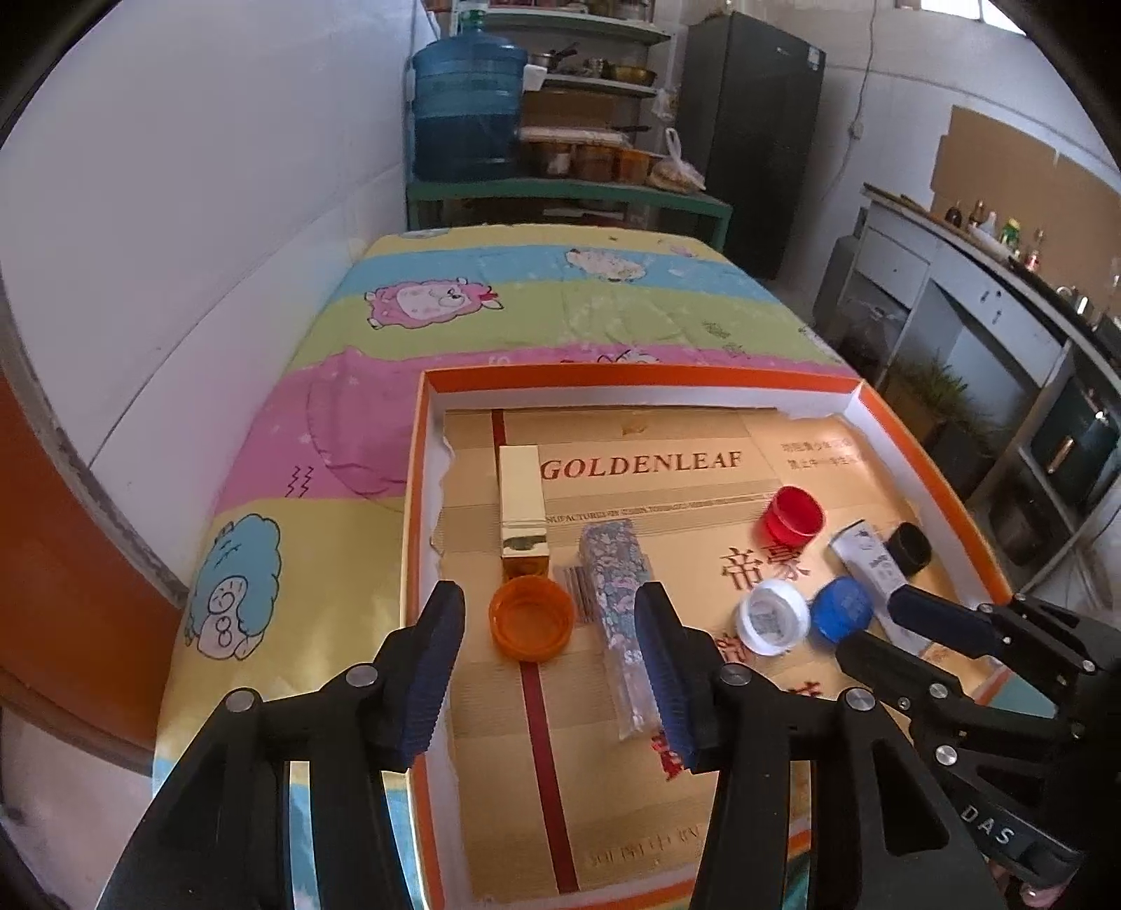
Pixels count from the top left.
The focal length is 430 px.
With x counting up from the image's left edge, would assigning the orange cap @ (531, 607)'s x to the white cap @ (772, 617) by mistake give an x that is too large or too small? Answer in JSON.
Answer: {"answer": "too small"}
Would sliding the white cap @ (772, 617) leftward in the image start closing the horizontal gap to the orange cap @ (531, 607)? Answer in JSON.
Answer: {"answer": "yes"}
